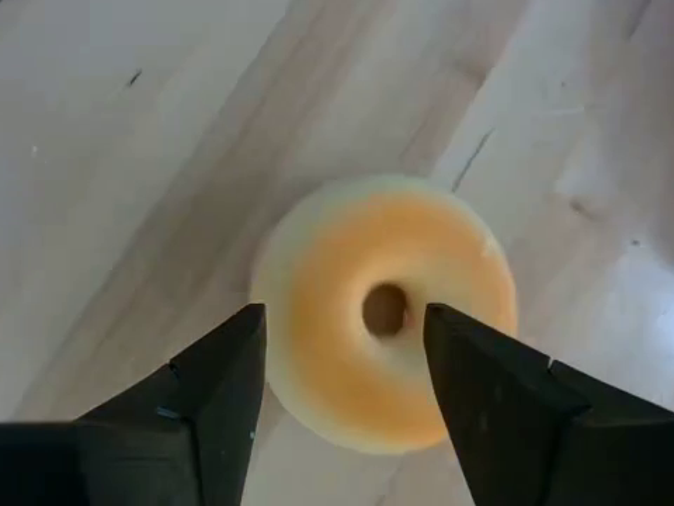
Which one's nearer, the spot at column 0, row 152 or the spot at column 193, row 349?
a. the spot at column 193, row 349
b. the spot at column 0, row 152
a
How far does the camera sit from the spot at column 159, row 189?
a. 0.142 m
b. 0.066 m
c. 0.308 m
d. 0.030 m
a
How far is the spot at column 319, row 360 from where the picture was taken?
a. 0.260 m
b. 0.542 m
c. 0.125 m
c
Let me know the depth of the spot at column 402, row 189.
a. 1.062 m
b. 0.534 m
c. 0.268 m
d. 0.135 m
d
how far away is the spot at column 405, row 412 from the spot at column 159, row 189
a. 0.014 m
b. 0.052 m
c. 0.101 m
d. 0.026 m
c
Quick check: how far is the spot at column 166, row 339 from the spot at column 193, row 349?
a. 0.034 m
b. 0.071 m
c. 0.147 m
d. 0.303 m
b
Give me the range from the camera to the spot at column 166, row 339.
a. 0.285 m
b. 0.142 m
b
